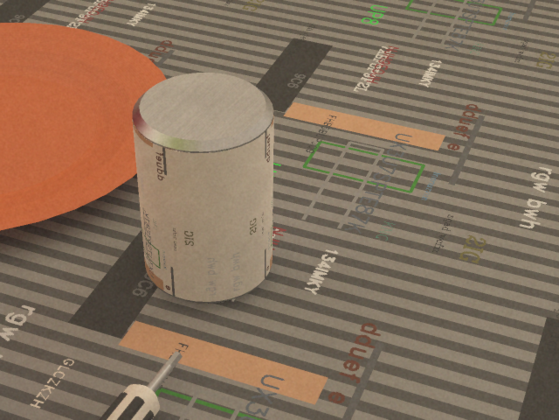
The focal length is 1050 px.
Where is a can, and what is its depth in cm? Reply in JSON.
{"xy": [205, 185], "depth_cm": 53.7}
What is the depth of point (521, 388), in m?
0.544
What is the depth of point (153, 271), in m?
0.592
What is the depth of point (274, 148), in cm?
71.3
